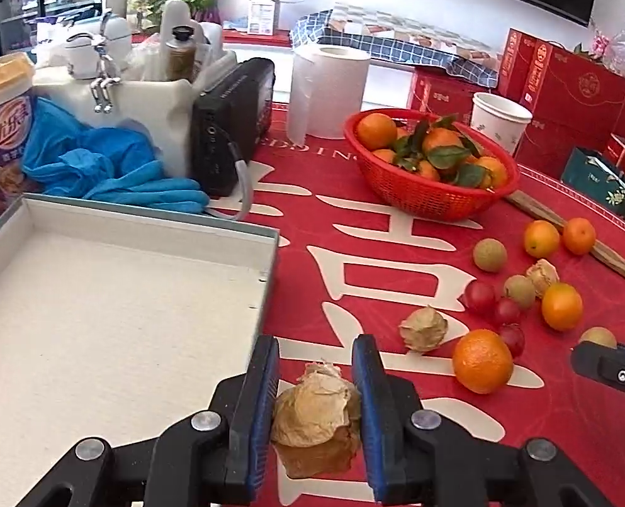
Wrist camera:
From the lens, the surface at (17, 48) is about 1.51 metres away.
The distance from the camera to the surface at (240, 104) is 0.28 metres.
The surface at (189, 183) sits 0.28 metres from the camera.
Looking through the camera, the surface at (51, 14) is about 1.37 metres away.
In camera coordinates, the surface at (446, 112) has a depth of 1.26 metres.
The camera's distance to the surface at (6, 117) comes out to 0.22 metres.
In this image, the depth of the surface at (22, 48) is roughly 1.51 metres.
